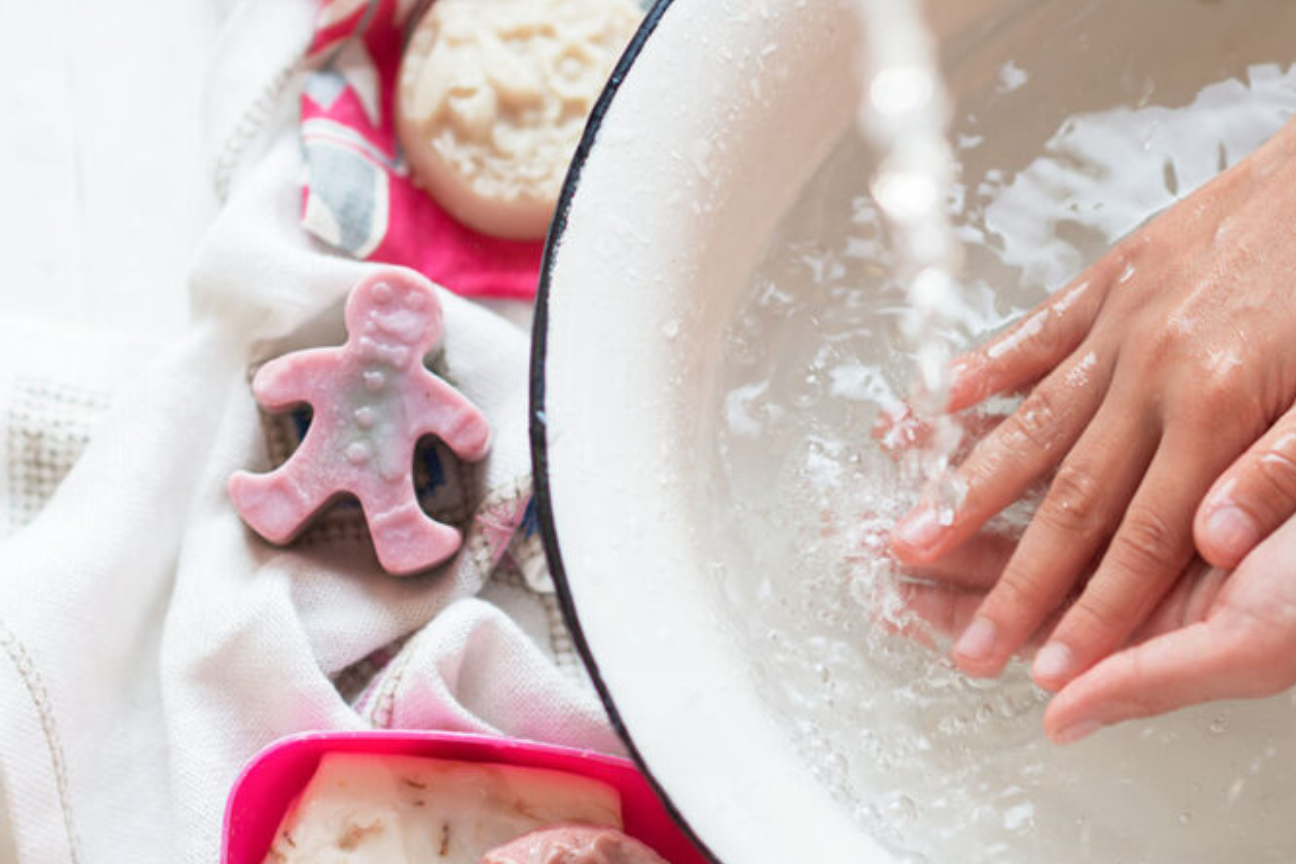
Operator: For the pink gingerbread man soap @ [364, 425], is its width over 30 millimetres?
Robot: Yes
